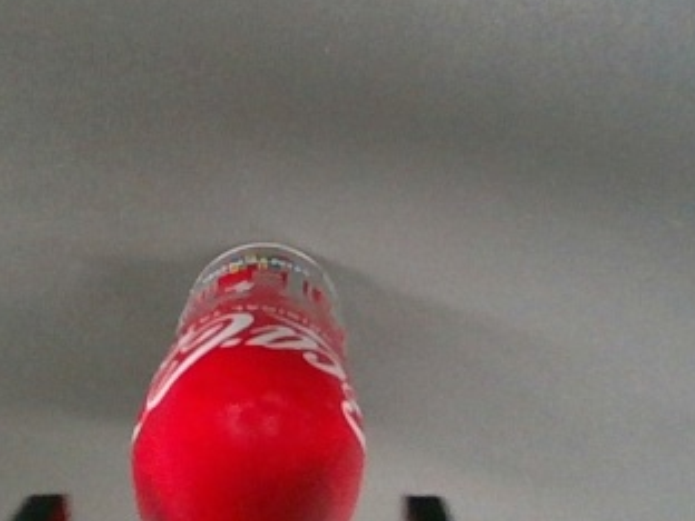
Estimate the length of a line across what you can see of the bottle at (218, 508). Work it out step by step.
Physical span ≈ 4.3 cm
Edges: (139, 506), (353, 512)
Apparent span = sqrt((353 - 139)^2 + (512 - 506)^2) = 214 px
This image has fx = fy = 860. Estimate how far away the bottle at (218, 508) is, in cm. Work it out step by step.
Depth = focal length * physical span / apparent span = 860 * 4.3 / 214 = 17.3 cm
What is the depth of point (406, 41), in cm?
27.4
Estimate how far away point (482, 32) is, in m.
0.27
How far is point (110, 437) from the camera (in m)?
0.30
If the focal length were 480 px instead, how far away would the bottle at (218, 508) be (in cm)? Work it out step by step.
Depth = focal length * physical span / apparent span = 480 * 4.3 / 214 = 9.6 cm
